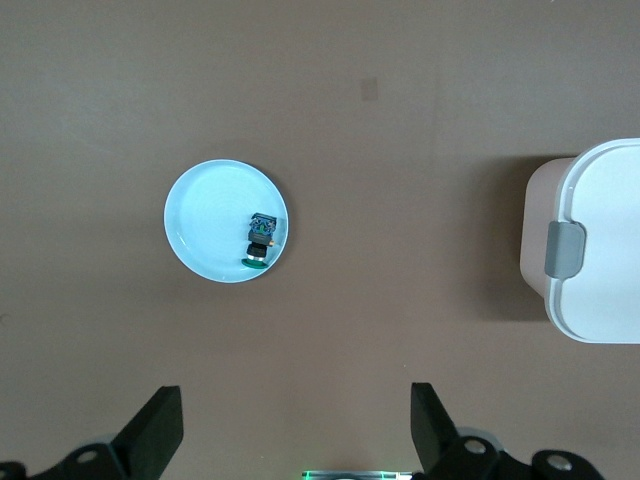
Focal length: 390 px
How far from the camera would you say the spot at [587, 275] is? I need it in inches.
17.3 inches
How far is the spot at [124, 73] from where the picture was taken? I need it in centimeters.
54.4 centimeters
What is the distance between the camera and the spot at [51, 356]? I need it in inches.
25.5 inches
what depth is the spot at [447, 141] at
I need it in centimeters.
55.2 centimeters
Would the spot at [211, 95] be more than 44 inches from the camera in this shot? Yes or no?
no
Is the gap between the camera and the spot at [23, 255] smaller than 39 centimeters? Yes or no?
no
